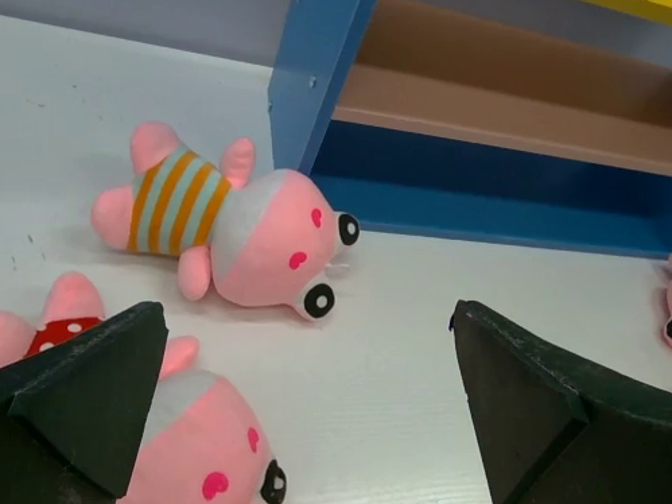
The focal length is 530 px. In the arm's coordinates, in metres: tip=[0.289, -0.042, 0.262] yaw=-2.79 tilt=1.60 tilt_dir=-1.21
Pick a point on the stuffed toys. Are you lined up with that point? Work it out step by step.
Stuffed toys: at (232, 225)
Where the gripper would land if it went straight down: (222, 494)
Offset right in the image ≈ -0.017 m
Offset up in the image ≈ 0.185 m
Image right, in the arm's axes = (cos(yaw), sin(yaw)) = (cos(-2.79), sin(-2.79)) = (-0.939, -0.344)
Image up, in the arm's axes = (-sin(yaw), cos(yaw)) = (0.344, -0.939)
Move = offset right × image right + offset up × image up = -0.017 × (-0.939, -0.344) + 0.185 × (0.344, -0.939) = (0.080, -0.168) m
New position = tip + move = (0.289, -0.042) + (0.080, -0.168) = (0.369, -0.210) m
Distance to move = √(0.080² + (-0.168)²) = 0.186 m
Lined up (within 0.02 m)? 0.186 ≥ 0.02, so no
